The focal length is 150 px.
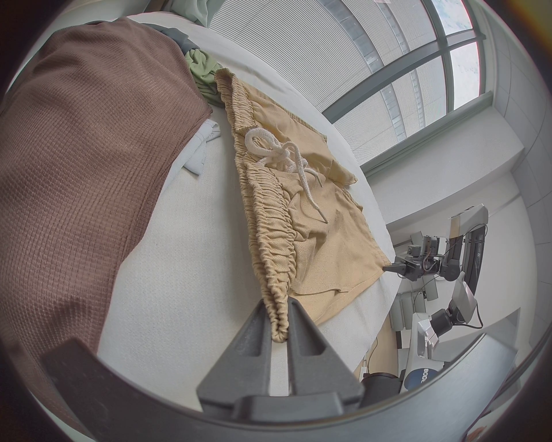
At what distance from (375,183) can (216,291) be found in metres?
2.216

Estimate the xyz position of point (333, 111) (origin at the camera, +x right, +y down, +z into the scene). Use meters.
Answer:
(0.538, -1.031, 1.132)

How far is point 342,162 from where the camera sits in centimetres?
61.2

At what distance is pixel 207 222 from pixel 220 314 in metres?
0.072

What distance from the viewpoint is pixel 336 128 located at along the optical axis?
130.5cm

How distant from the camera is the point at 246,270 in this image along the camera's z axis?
0.124 metres

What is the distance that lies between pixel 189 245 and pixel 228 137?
15.1 centimetres

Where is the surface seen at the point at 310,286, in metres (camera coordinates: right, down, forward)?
(0.039, 0.072, 0.157)

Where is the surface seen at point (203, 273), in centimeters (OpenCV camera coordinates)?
(-5.2, 3.7, 9.8)

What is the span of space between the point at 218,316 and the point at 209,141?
0.177 meters

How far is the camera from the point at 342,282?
20.7 centimetres

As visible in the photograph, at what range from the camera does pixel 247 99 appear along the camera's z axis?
0.185 meters

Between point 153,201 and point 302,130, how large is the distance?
38.9 centimetres

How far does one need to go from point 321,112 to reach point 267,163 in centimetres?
154.7

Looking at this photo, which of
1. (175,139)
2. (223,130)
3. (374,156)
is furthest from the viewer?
(374,156)

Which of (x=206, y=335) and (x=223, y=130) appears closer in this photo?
(x=206, y=335)

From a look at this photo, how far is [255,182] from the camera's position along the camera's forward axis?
11.3 centimetres

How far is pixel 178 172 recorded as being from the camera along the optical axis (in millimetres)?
113

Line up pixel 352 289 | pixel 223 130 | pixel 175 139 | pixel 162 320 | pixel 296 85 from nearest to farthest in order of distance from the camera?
pixel 162 320, pixel 175 139, pixel 223 130, pixel 352 289, pixel 296 85

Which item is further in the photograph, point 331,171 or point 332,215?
point 331,171

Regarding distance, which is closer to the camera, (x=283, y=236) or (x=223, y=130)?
(x=283, y=236)

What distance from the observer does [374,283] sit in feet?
1.091

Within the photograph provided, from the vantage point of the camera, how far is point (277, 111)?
249 mm
